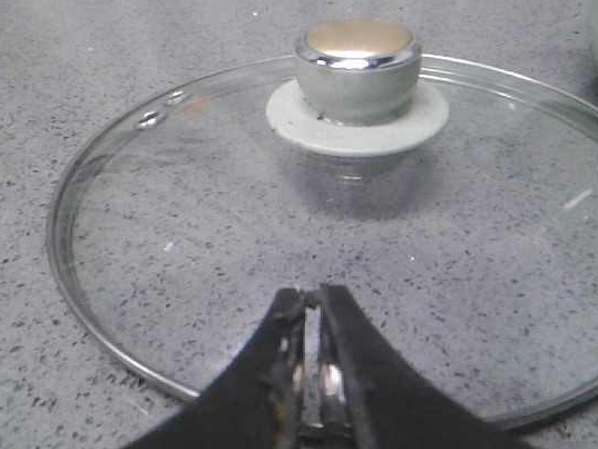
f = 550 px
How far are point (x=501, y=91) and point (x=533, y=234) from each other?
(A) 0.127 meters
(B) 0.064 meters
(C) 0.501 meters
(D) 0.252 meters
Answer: A
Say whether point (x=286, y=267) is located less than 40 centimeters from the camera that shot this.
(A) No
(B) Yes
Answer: B
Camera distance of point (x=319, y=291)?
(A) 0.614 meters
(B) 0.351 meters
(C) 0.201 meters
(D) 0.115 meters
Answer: D
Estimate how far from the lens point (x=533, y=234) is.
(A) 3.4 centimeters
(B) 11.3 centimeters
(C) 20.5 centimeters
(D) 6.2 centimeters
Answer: C
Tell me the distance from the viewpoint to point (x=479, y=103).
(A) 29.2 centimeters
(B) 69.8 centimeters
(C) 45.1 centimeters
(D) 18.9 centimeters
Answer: A
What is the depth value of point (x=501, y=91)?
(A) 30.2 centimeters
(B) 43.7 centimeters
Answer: A
